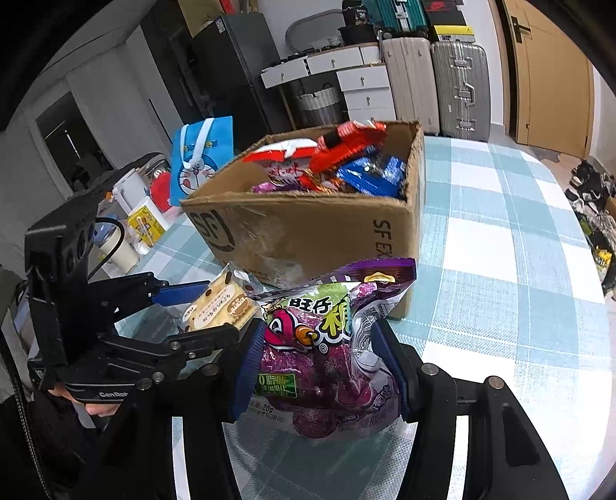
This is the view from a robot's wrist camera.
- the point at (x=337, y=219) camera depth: 0.13 m.
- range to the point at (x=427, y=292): 0.20 m.
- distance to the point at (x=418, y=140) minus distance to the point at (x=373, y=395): 0.07 m.
